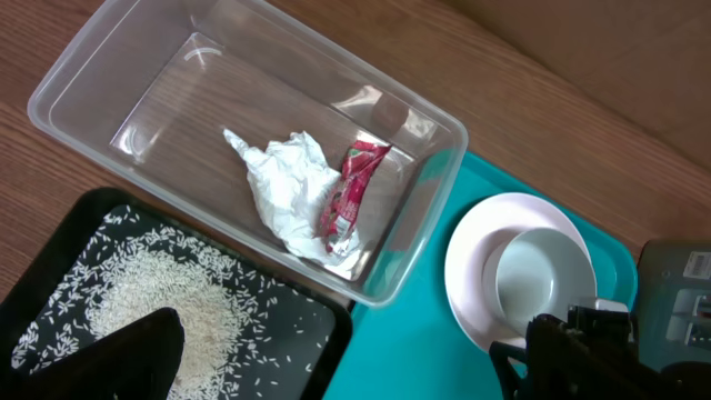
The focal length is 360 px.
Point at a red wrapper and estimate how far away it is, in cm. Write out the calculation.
Pixel: (367, 153)
Edges: (327, 250), (371, 143)
Apparent size = sqrt((371 - 327)^2 + (250 - 143)^2) = 116 px
Physical size: about 12.8 cm
Depth = focal length * physical size / apparent size = 360 * 12.8 / 116 = 39.7 cm
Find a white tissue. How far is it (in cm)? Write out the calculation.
Pixel: (292, 179)
Edges: (259, 215), (336, 181)
Apparent size = sqrt((336 - 259)^2 + (215 - 181)^2) = 84 px
Physical size: about 8.4 cm
Depth = focal length * physical size / apparent size = 360 * 8.4 / 84 = 36.0 cm
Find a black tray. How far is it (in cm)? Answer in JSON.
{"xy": [64, 249], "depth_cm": 32.5}
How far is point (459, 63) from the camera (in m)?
0.46
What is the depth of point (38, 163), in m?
0.34
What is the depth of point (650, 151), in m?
0.50
